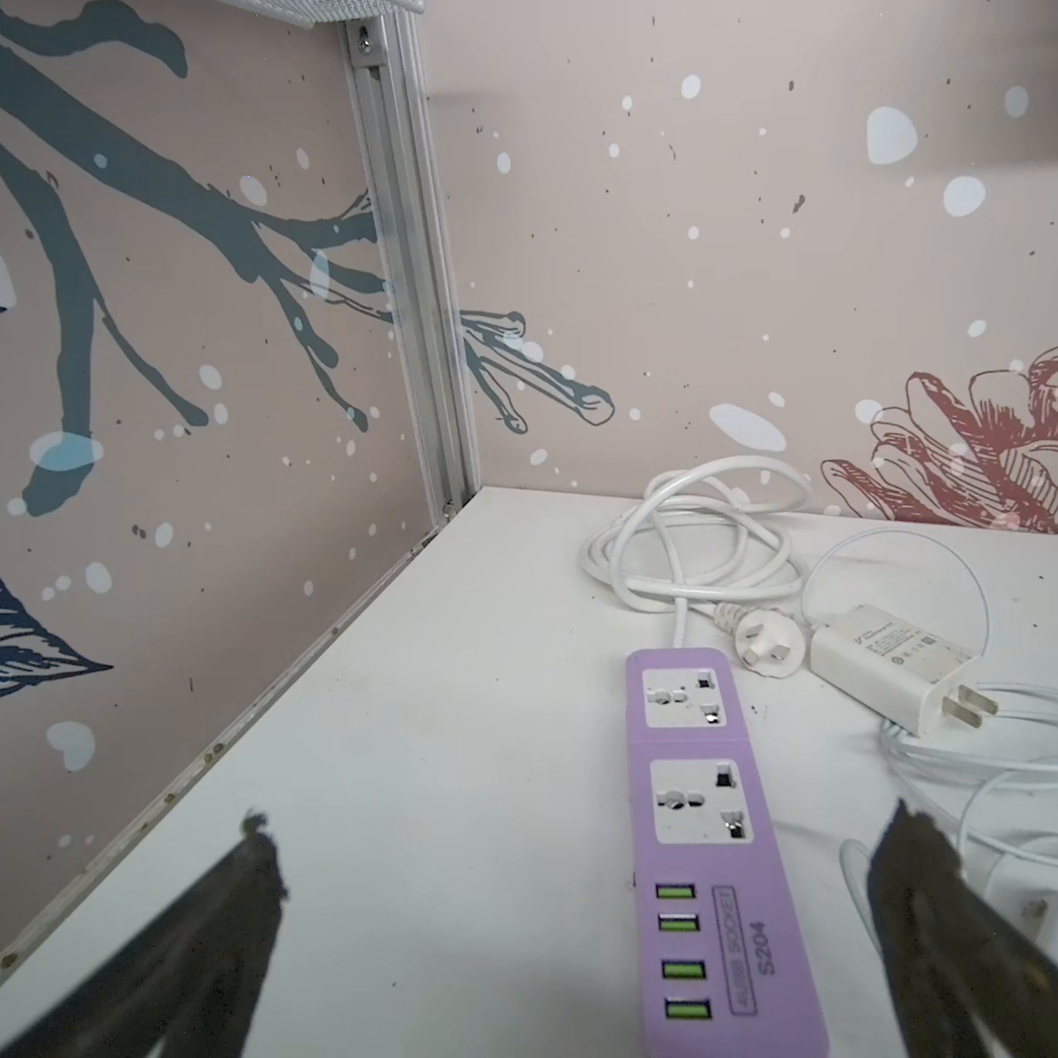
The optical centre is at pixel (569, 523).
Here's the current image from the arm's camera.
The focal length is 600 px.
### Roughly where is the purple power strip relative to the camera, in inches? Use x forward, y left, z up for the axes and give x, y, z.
(6.7, -1.8, -4.9)

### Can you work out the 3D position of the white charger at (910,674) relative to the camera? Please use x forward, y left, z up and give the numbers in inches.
(10.5, -6.0, -2.6)

